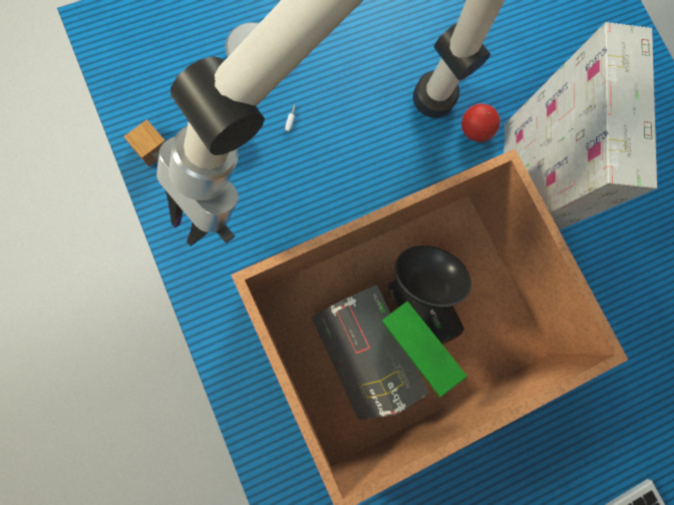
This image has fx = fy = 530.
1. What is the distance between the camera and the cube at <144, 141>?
around 785mm
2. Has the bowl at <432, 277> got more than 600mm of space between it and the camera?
yes
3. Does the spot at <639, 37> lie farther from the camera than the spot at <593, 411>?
no
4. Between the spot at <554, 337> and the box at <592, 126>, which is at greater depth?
the spot at <554, 337>
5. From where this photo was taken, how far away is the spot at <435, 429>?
around 709mm
